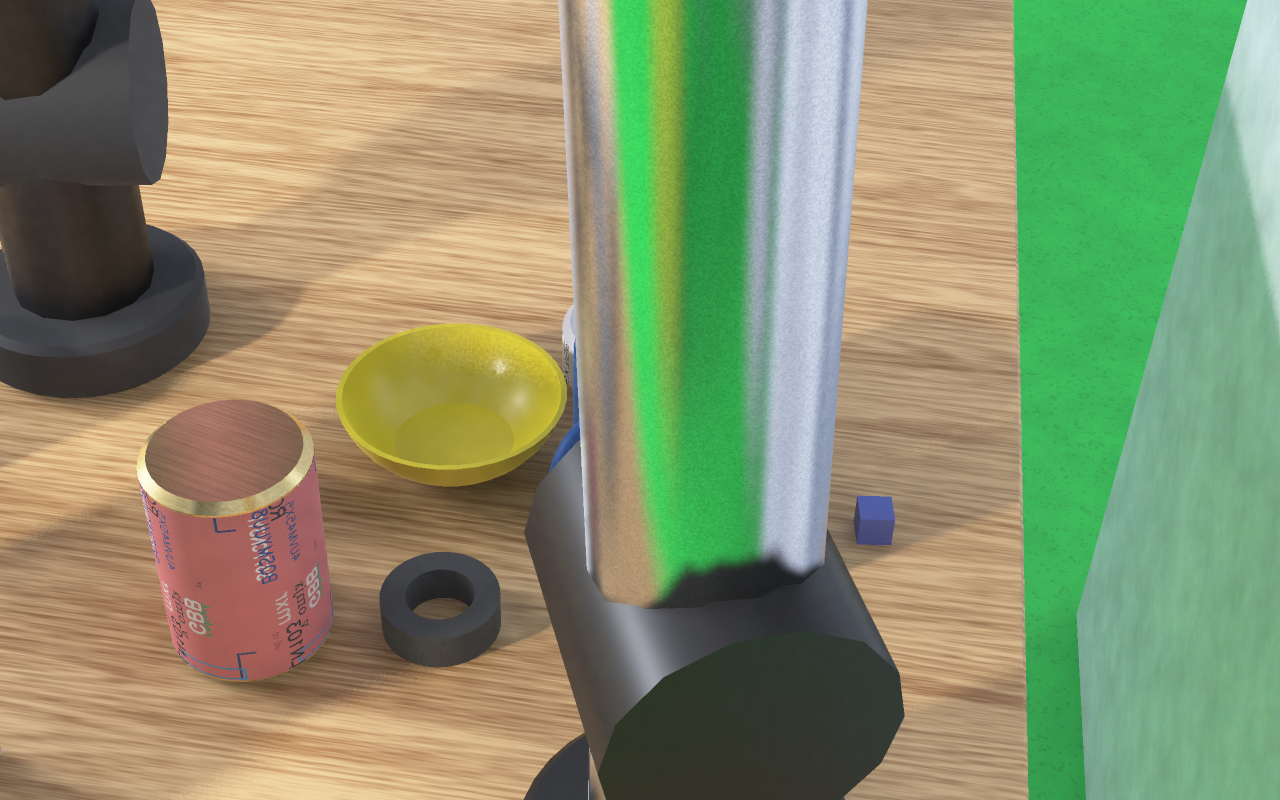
For this image, determine the depth of the block @ x=874, y=520.
[A] 844mm [B] 3318mm [C] 6577mm [D] 1674mm
Answer: [A]
What's the camera depth reading for the surface at x=326, y=525?
[A] 1763mm [B] 854mm [C] 413mm [D] 200mm
Answer: [B]
Can you estimate how far the bowl @ x=451, y=402 is from the can @ x=238, y=538?
[A] 608mm [B] 226mm [C] 371mm [D] 138mm
Answer: [B]
which one is more distant the bowl @ x=451, y=402 or the can @ x=238, y=538
[A] the bowl [B] the can
Answer: [A]
Of the two, the surface at x=415, y=540 and the surface at x=642, y=741, which is closest to the camera?
[A] the surface at x=415, y=540 [B] the surface at x=642, y=741
Answer: [B]
Figure out whether the surface at x=746, y=744 or the surface at x=509, y=449 is nearer the camera.
[A] the surface at x=746, y=744 [B] the surface at x=509, y=449
Answer: [A]
depth from camera for the surface at x=370, y=375
[A] 904mm [B] 440mm
Answer: [A]
